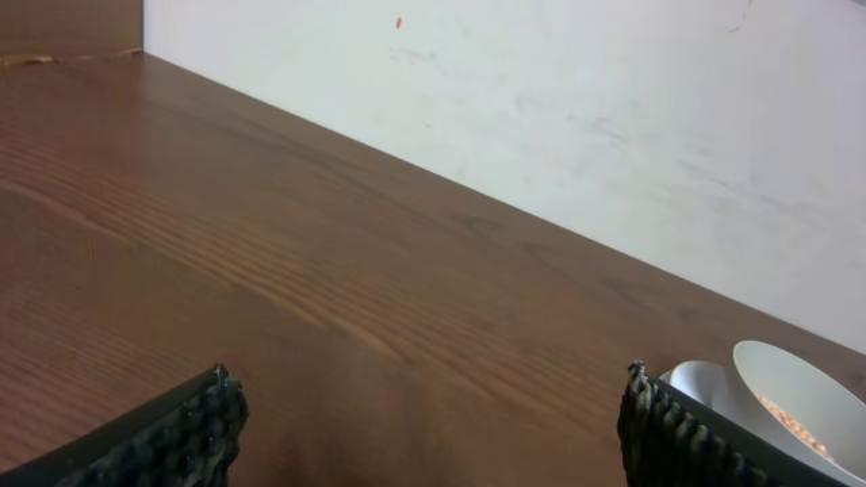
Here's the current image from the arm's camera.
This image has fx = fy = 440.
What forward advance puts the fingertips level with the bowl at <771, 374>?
205 millimeters from the fingertips.
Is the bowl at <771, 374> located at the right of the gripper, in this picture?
Yes.
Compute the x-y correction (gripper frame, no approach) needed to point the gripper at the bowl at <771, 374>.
The gripper should go 277 millimeters right and 182 millimeters down.
